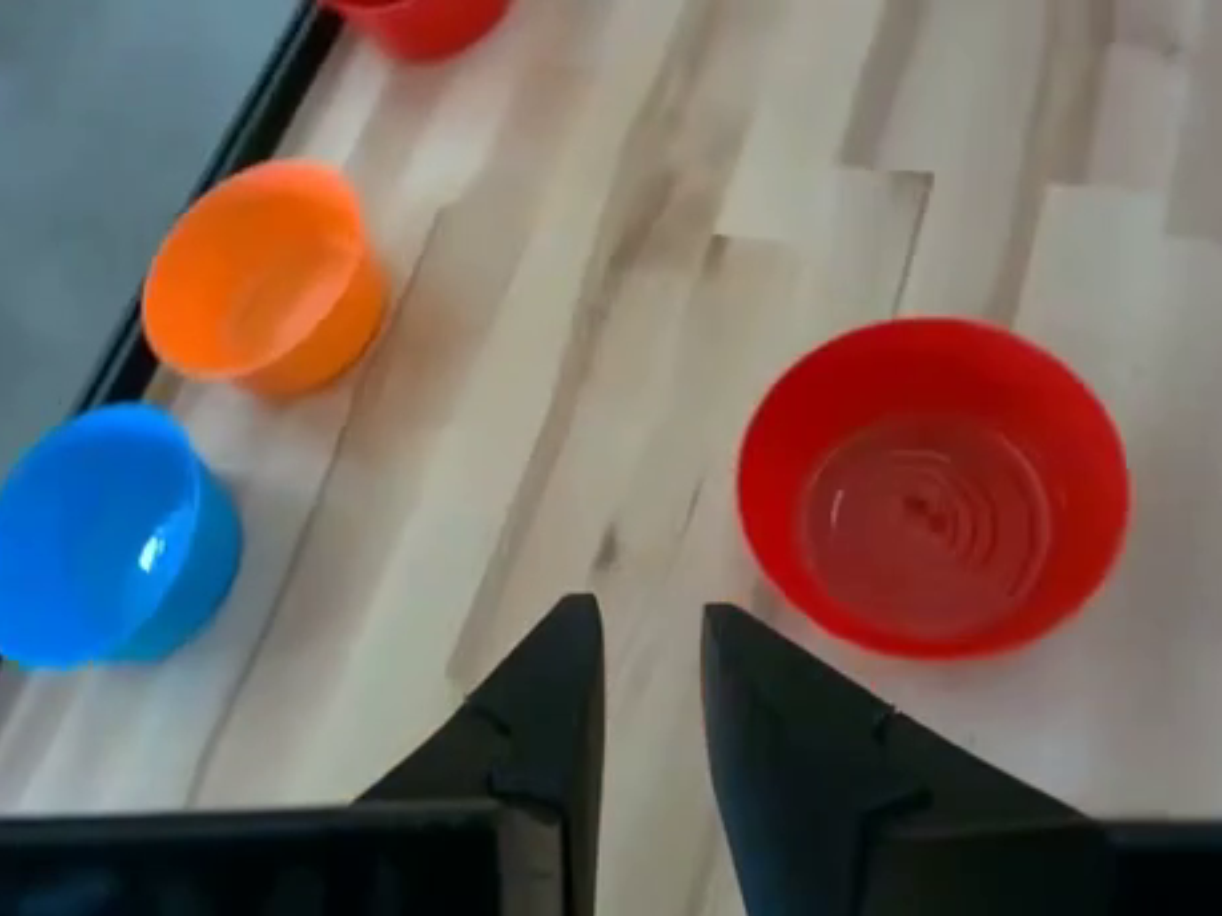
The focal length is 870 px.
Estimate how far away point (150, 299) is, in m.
0.413
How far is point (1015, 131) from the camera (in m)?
0.364
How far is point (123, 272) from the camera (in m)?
1.867
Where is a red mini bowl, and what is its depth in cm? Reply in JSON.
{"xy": [930, 456], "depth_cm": 32.1}
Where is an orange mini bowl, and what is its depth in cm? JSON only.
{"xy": [262, 296], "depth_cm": 44.9}
